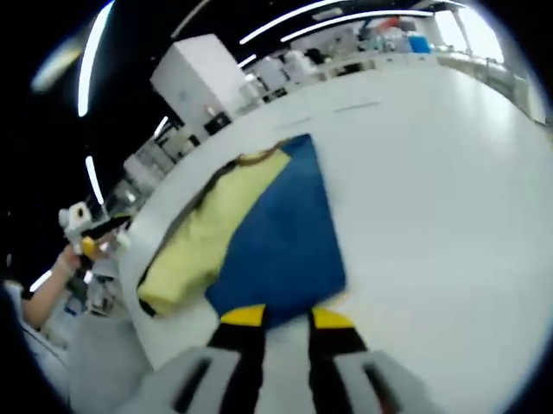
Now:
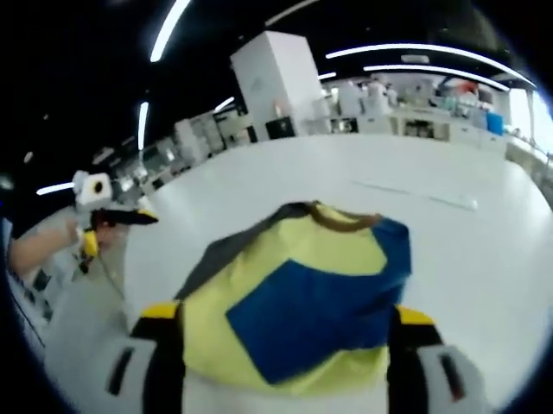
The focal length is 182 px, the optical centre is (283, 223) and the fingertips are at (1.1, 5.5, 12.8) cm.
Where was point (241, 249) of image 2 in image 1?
[191, 208]
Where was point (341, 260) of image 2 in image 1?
[263, 178]
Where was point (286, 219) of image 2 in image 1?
[221, 177]
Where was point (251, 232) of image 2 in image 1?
[197, 197]
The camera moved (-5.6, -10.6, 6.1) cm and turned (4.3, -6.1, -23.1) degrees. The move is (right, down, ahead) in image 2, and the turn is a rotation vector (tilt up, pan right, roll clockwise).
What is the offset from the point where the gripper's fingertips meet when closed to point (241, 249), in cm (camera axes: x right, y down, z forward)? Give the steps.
Match in image 1: (191, 208)
Lens distortion: too large to triangulate
Estimated depth ≈ 27.5 cm
Right of the camera ≈ -6.6 cm
Down from the camera ≈ 4.1 cm
From the fingertips = (right, down, depth) - fingertips = (-6.6, 4.1, 27.5) - (1.1, 5.5, 12.8) = (-7.7, -1.4, 14.7) cm
Would closing now pinch that exact spot? no
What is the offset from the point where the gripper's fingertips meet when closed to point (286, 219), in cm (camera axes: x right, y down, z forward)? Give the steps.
Match in image 1: (221, 177)
Lens distortion: too large to triangulate
Estimated depth ≈ 34.7 cm
Right of the camera = (x - centre x) * depth / focal length = (286 - 283) * 34.7 / 182 = 0.6 cm
Down from the camera = (y - centre y) * depth / focal length = (219 - 223) * 34.7 / 182 = -0.8 cm
From the fingertips = (right, down, depth) - fingertips = (0.6, -0.8, 34.7) - (1.1, 5.5, 12.8) = (-0.5, -6.3, 21.9) cm
Would closing now pinch that exact spot? no
